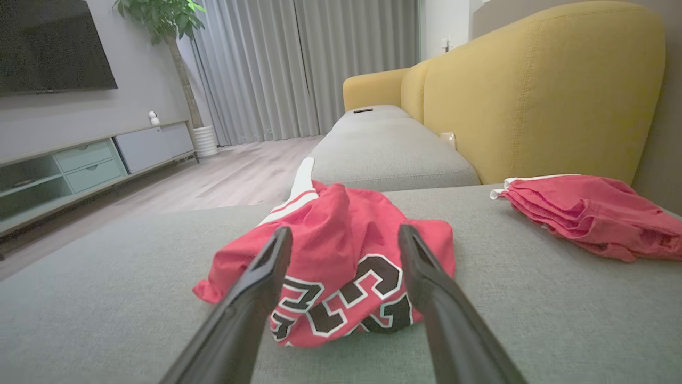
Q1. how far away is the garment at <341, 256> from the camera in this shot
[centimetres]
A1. approx. 19.2 cm

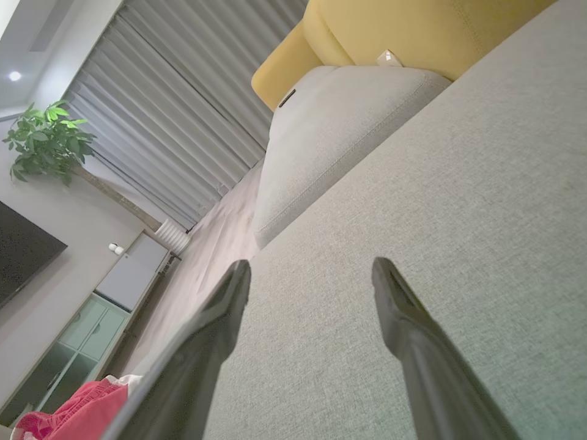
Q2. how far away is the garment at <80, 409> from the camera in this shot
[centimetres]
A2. approx. 36.0 cm

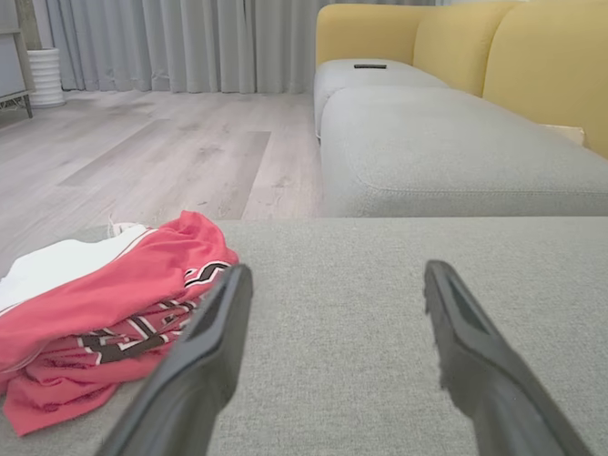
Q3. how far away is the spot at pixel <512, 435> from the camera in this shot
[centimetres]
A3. approx. 6.0 cm

